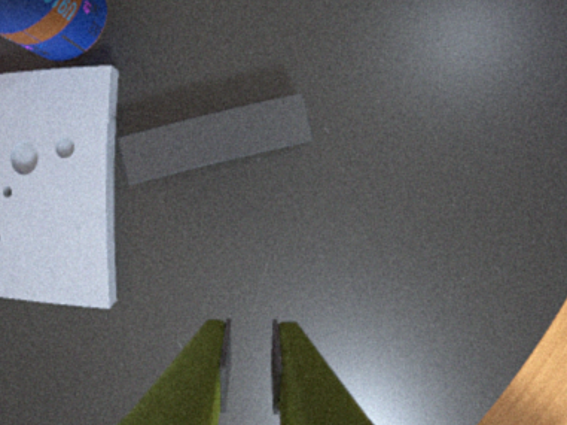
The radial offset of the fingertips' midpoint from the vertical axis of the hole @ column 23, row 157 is 13.8 cm.
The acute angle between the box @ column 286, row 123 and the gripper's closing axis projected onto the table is 15°.
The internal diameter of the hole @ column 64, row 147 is 1.2 cm.
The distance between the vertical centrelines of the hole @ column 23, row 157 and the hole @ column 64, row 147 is 2.8 cm.
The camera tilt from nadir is 10°.
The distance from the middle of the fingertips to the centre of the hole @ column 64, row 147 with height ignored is 11.6 cm.
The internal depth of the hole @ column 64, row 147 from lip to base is 0.5 cm.
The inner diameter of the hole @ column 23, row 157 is 2.0 cm.
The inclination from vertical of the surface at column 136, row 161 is 90°.
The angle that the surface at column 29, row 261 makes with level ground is 0°.
